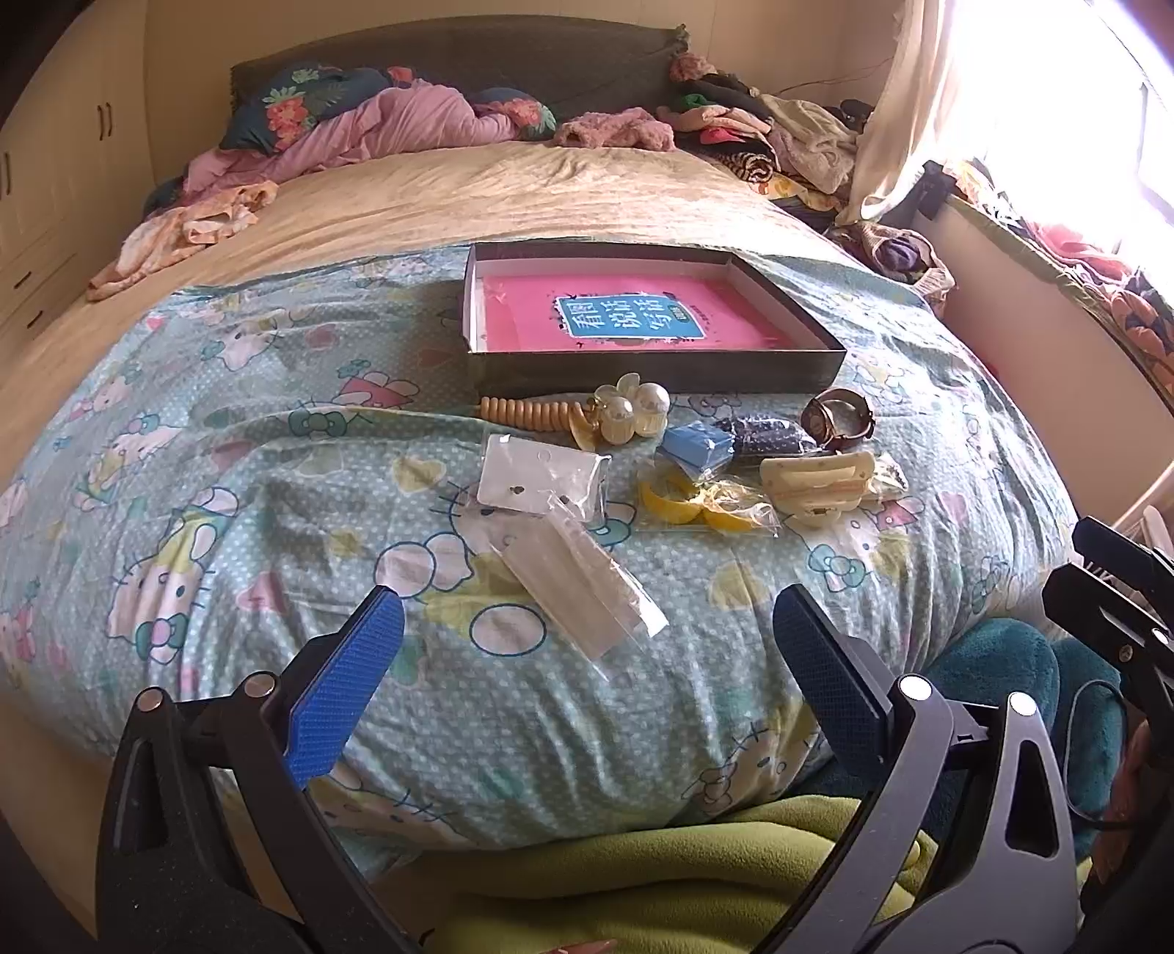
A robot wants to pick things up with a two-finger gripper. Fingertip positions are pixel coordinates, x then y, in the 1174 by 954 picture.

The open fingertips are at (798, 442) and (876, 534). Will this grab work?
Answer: Yes

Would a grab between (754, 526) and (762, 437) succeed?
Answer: No

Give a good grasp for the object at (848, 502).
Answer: [[798, 447], [845, 536]]

